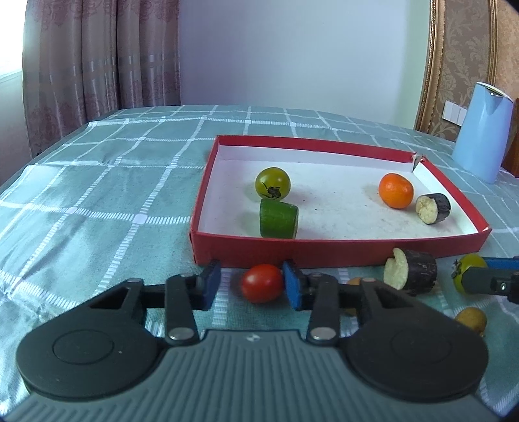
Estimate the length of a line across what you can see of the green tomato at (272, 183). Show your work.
Physical size ≈ 3.5 cm
Opposite edges: (254, 183), (290, 183)
Size in the image = 290 − 254 = 36 px
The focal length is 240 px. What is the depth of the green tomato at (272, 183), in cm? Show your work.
Distance = focal length × physical size / size in the image = 240 × 3.5 / 36 = 23.3 cm
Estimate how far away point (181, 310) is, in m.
0.07
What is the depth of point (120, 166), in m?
0.30
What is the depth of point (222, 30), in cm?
95.8
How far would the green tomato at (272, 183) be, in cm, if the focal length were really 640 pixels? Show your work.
Distance = focal length × physical size / size in the image = 640 × 3.5 / 36 = 62.2 cm
